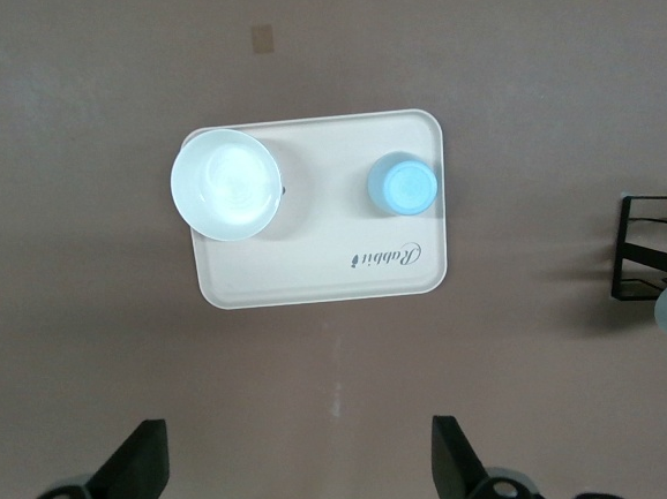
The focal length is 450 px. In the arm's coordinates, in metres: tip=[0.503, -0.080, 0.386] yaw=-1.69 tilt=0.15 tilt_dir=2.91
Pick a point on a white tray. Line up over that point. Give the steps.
White tray: pixel (330, 248)
Spot straight below the gripper: (326, 232)
Offset right in the picture ≈ 0.004 m
Offset up in the picture ≈ -0.021 m
Picture right, in the arm's axes = (cos(yaw), sin(yaw)) = (cos(-1.69), sin(-1.69)) = (-0.119, -0.993)
Picture up, in the arm's axes = (-sin(yaw), cos(yaw)) = (0.993, -0.119)
Move = offset right × picture right + offset up × picture up = 0.004 × (-0.119, -0.993) + (-0.021) × (0.993, -0.119) = (-0.021, -0.001) m
New position = tip + move = (0.503, -0.080) + (-0.021, -0.001) = (0.482, -0.081) m
Length of the move = √((-0.021)² + (-0.001)²) = 0.021 m
Lined up to begin with (within 0.02 m)? 0.021 ≥ 0.02, so no
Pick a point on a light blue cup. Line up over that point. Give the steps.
Light blue cup: pixel (402, 184)
Spot straight below the gripper: (326, 232)
Offset right in the picture ≈ 0.079 m
Offset up in the picture ≈ 0.062 m
Picture right, in the arm's axes = (cos(yaw), sin(yaw)) = (cos(-1.69), sin(-1.69)) = (-0.119, -0.993)
Picture up, in the arm's axes = (-sin(yaw), cos(yaw)) = (0.993, -0.119)
Move = offset right × picture right + offset up × picture up = 0.079 × (-0.119, -0.993) + 0.062 × (0.993, -0.119) = (0.052, -0.086) m
New position = tip + move = (0.503, -0.080) + (0.052, -0.086) = (0.555, -0.166) m
Length of the move = √(0.052² + (-0.086)²) = 0.100 m
Lined up to begin with (within 0.02 m)? 0.100 ≥ 0.02, so no
